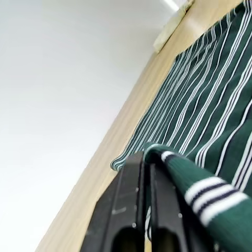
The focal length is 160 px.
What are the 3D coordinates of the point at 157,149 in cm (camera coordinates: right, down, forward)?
(1.7, 1.2, 8.1)

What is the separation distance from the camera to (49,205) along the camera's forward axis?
0.61 meters

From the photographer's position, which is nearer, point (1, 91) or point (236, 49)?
point (236, 49)

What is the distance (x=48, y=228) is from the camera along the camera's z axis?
0.60 m

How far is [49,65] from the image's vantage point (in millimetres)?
678

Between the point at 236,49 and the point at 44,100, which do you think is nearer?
the point at 236,49

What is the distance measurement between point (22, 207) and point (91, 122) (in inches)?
15.14

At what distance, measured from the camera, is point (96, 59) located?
2.411ft

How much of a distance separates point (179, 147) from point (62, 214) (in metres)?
0.54

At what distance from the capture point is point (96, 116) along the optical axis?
2.320 feet

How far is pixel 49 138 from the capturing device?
640 millimetres

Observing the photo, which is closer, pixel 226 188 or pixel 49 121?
pixel 226 188

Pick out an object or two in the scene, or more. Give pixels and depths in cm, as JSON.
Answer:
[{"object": "sleeve", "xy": [211, 194], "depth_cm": 5.0}]

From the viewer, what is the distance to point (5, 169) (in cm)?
58.0

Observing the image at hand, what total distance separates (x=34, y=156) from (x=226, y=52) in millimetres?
653

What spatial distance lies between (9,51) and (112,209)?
2.532 feet

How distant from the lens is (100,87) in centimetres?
72.7

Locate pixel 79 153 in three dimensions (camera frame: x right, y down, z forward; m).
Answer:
(-0.185, 0.113, 0.669)
